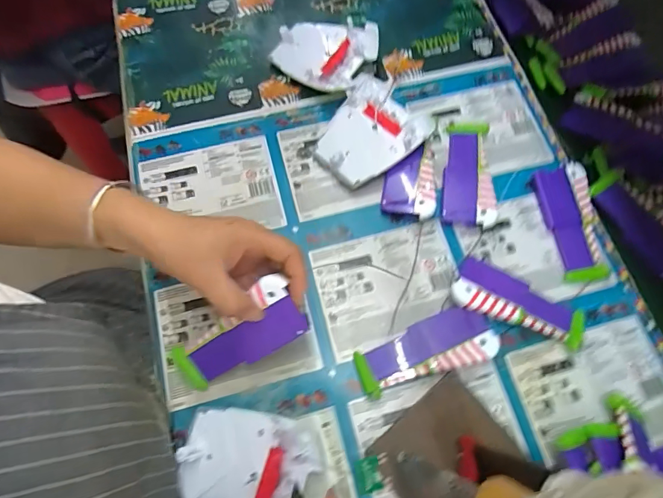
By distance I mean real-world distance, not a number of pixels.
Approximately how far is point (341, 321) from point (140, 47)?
15.46 inches

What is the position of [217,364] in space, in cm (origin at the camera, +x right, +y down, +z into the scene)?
(-9.4, 9.5, 35.0)

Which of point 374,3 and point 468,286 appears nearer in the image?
point 468,286

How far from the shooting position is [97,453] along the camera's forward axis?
0.235 metres

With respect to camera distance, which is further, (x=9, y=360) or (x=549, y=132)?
(x=549, y=132)

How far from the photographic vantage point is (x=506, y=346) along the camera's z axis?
373 millimetres

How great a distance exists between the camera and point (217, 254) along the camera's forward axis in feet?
1.031

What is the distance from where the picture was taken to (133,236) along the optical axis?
0.317m

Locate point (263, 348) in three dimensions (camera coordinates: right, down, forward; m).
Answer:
(-0.054, 0.079, 0.334)

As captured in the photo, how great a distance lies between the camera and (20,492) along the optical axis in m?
0.200

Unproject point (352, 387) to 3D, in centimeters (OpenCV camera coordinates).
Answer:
(1.9, 12.0, 36.3)

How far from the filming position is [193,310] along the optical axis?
388mm

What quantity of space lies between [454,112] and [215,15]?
12.07 inches

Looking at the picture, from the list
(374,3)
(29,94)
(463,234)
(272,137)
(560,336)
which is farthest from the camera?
(29,94)

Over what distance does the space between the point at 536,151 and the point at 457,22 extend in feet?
0.645

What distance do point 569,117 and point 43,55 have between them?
2.757ft

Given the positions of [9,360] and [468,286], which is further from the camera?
[468,286]

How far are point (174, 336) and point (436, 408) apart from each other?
236 mm

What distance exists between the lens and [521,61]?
19.06 inches

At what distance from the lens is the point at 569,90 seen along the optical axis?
1.510 feet

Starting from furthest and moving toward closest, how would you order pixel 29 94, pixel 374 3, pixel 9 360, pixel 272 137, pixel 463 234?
1. pixel 29 94
2. pixel 374 3
3. pixel 272 137
4. pixel 463 234
5. pixel 9 360

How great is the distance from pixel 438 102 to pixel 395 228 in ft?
0.535

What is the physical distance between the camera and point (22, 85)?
2.565 feet
